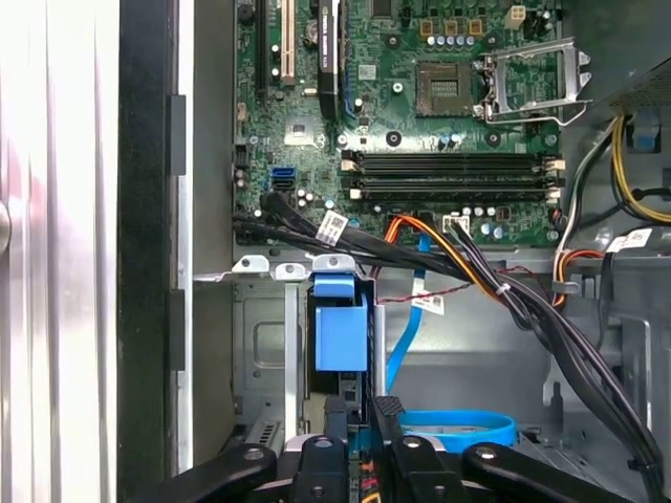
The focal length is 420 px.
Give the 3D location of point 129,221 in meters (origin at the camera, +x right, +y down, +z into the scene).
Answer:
(-0.077, -0.013, 0.157)

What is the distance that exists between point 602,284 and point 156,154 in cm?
25.0

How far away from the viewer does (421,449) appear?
111 millimetres

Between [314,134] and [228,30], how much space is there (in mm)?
96

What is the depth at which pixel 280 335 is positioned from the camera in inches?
12.91

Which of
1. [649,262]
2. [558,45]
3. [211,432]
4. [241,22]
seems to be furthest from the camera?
[241,22]

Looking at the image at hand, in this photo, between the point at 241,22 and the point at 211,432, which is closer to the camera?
the point at 211,432

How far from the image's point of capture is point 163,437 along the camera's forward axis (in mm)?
156

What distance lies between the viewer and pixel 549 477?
0.10m

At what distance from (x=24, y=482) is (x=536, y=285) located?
1.438 feet

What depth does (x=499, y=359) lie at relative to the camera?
0.33m

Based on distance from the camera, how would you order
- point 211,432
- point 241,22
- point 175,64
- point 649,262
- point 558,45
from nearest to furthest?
point 175,64 < point 649,262 < point 211,432 < point 558,45 < point 241,22

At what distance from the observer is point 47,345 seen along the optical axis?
337 millimetres

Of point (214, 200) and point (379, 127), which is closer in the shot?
point (214, 200)

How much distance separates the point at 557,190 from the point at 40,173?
0.40 m

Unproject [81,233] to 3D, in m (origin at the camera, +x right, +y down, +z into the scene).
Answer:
(-0.206, -0.019, 0.338)

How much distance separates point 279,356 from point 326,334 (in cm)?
16.8

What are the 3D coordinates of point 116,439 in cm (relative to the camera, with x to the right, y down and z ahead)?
(-8.2, 7.0, 15.6)

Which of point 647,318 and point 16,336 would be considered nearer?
point 647,318

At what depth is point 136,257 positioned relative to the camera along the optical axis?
0.16 meters

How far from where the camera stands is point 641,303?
0.23 meters

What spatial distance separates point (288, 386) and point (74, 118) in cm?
30.4

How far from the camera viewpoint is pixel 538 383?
1.069 ft
